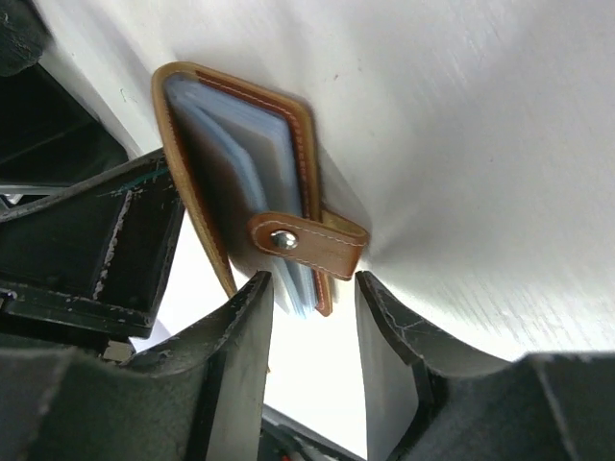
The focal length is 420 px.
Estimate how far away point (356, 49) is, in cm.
9.9
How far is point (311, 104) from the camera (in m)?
0.12
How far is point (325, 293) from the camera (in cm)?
18.0
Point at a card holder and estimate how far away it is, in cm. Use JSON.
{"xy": [238, 139], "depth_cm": 13.8}
